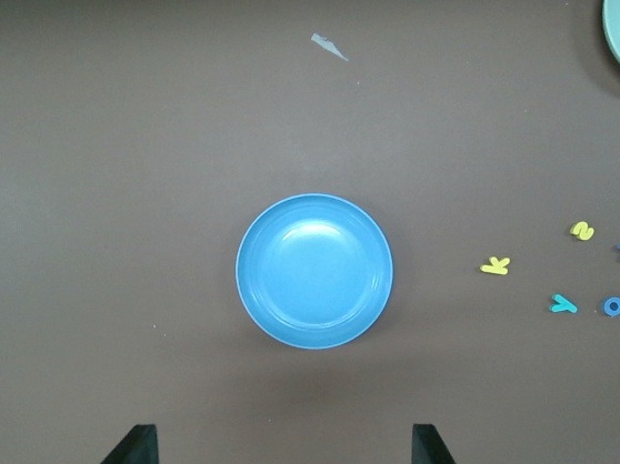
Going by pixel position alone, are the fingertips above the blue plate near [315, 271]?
No.

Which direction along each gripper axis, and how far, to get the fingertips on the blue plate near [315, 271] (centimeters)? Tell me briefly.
Travel 1.2 cm to the right, 2.7 cm up and 39.8 cm forward.

